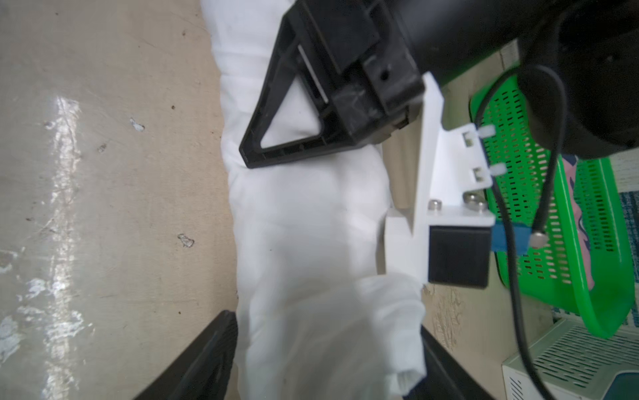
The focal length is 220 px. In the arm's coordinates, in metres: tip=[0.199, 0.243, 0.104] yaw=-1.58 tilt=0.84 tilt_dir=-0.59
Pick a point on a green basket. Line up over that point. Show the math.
Green basket: at (551, 267)
Spot straight below the gripper: (253, 291)
Gap right in the image: about 0.351 m
Gap up in the image: about 0.012 m
Image right, in the arm's axes = (cos(yaw), sin(yaw)) = (cos(-1.58), sin(-1.58)) = (-0.009, -1.000)
Image up, in the arm's axes = (-sin(yaw), cos(yaw)) = (1.000, -0.009)
Move = gap right * image right + gap up * image up = 0.351 * (-0.009, -1.000) + 0.012 * (1.000, -0.009) = (0.009, -0.351) m
New position = tip + move = (0.199, 0.243) + (0.009, -0.351) = (0.208, -0.108) m
Length of the move = sqrt(0.009^2 + (-0.351)^2) = 0.351 m
Lined up before moving (within 0.02 m)? 0.351 >= 0.02, so no
